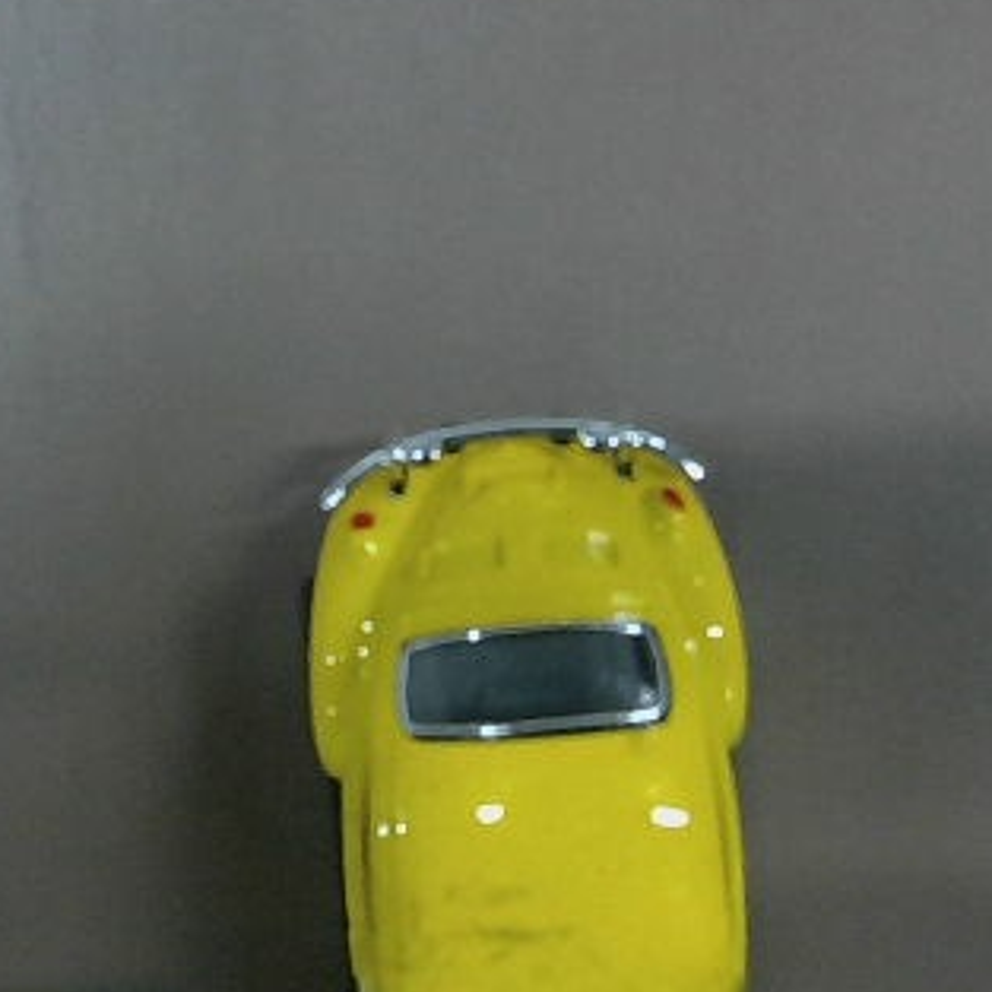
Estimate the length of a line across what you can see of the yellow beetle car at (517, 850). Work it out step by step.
Physical size: about 4.0 cm
Endpoints: (343, 860), (739, 839)
Size in pixels = sqrt((739 - 343)^2 + (860 - 839)^2) = 397 px
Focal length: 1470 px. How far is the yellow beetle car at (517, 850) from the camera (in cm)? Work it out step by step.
Depth = focal length * physical size / size in pixels = 1470 * 4.0 / 397 = 14.8 cm
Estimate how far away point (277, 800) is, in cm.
18.1
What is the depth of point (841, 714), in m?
0.176
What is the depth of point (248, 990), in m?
0.185
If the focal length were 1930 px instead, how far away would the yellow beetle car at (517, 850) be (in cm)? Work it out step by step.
Depth = focal length * physical size / size in pixels = 1930 * 4.0 / 397 = 19.4 cm
